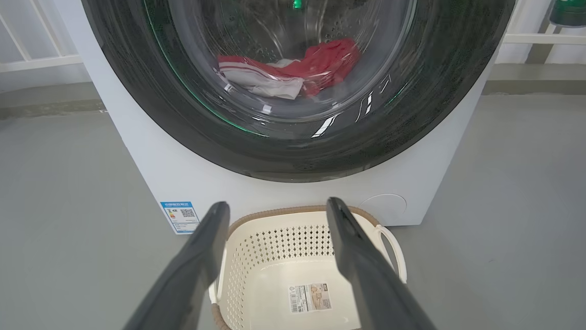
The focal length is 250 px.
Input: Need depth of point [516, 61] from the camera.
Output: Roughly 1223 millimeters
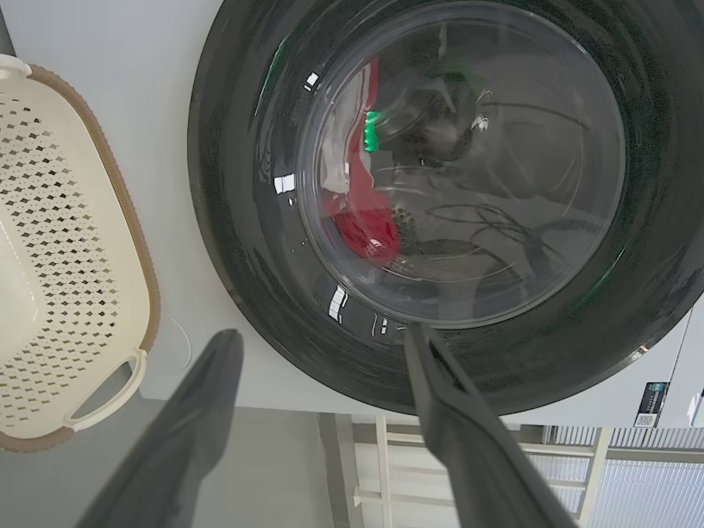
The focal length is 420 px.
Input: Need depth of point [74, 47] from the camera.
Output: Roughly 383 millimeters
